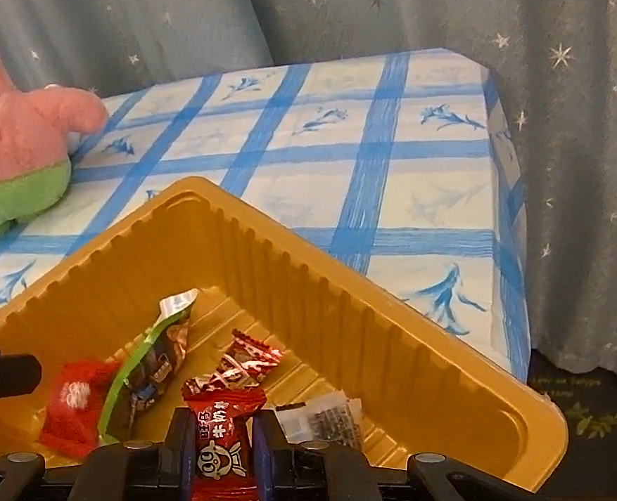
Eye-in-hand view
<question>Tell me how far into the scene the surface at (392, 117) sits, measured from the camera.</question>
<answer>468 mm</answer>
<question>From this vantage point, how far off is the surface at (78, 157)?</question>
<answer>569 mm</answer>
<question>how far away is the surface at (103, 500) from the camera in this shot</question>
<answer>69 mm</answer>
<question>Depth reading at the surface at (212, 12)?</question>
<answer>588 mm</answer>
